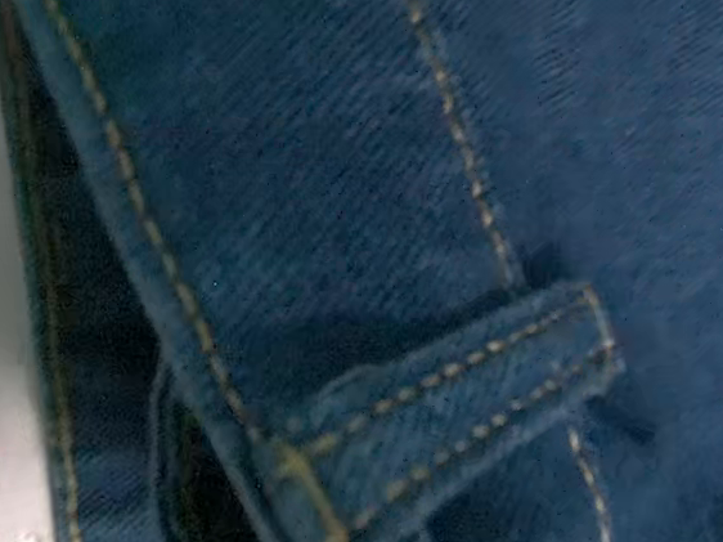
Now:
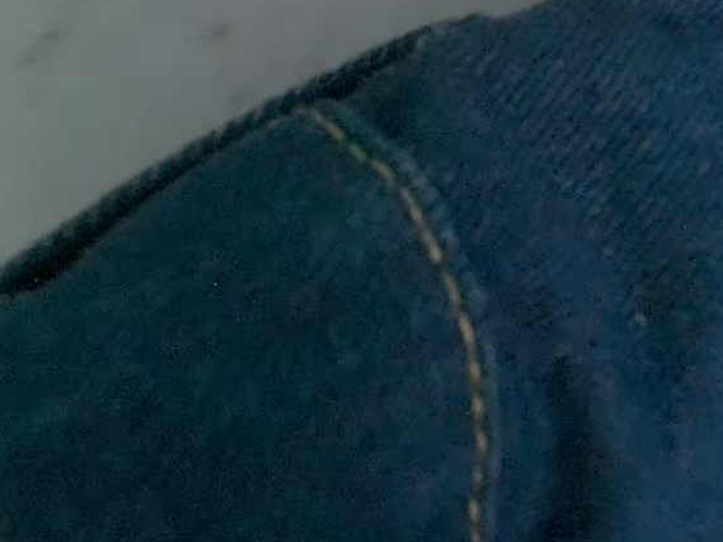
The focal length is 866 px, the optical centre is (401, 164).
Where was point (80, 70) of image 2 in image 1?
out of view
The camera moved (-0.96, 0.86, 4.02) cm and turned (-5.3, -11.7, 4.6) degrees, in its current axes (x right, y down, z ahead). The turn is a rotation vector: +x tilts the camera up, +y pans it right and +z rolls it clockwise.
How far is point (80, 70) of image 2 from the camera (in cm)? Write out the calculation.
Same point in image 1: out of view, so can't triangulate
Depth: about 9.9 cm
